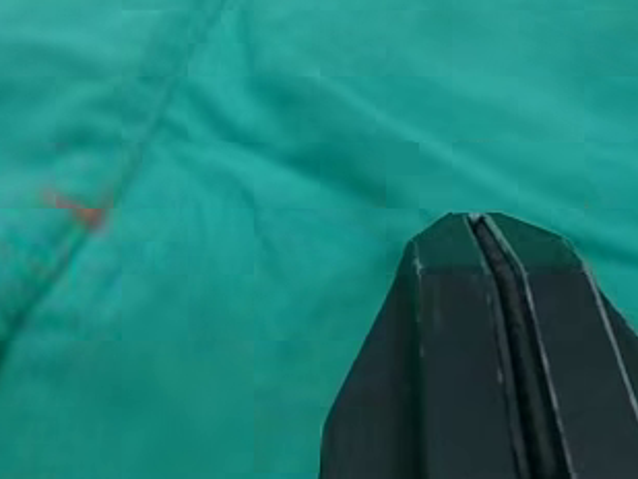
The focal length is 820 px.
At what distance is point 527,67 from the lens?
0.368 ft

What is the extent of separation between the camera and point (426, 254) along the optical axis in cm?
7.5

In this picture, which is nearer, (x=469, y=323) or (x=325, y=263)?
(x=469, y=323)

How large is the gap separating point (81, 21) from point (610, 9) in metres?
0.076

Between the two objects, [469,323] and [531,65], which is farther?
[531,65]

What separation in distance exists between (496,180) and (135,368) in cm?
4.9

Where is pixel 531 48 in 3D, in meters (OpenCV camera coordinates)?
(0.031, -0.027, 0.114)

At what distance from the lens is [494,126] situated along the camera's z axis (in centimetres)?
10.7

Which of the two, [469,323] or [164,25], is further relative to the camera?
[164,25]

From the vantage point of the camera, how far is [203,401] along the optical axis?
0.290 feet

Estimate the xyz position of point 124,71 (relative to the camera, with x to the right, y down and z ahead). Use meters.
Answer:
(-0.026, -0.022, 0.109)

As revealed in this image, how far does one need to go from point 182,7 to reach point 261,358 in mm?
54

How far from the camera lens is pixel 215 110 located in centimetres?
10.8

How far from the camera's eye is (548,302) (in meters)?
0.069

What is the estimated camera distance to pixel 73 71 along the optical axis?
107mm

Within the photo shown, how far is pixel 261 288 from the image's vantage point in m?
0.096

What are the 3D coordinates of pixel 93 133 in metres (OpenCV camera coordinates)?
(-0.028, -0.013, 0.103)

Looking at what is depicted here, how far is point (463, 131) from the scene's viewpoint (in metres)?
0.107

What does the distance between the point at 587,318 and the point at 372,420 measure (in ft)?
0.067

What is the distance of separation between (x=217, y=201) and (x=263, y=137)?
0.011 metres

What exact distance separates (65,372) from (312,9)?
0.197ft
